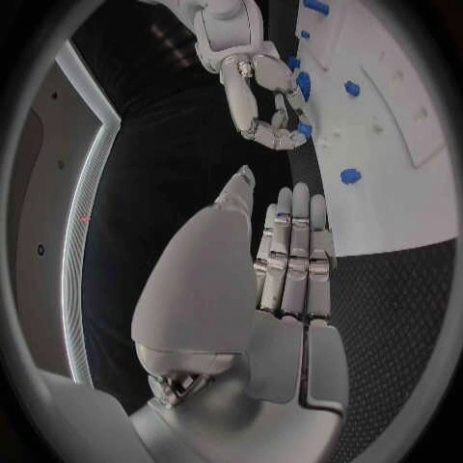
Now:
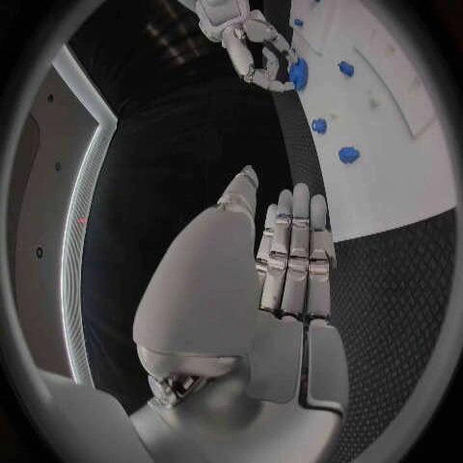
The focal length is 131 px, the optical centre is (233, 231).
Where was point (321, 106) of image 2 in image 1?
[324, 123]
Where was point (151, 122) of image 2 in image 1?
[155, 123]
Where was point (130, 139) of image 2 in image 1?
[133, 139]
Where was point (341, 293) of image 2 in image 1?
[338, 306]
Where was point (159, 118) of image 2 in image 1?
[163, 120]
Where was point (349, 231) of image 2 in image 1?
[347, 248]
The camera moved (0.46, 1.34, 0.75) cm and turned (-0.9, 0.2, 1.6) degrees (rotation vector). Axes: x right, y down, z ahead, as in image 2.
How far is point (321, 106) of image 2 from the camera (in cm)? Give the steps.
Match in image 1: (324, 123)
Lens distortion: too large to triangulate
Depth by eye ~ 15.9 cm
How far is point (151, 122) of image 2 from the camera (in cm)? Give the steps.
Match in image 1: (155, 123)
Lens distortion: too large to triangulate
Depth by eye ~ 88.7 cm
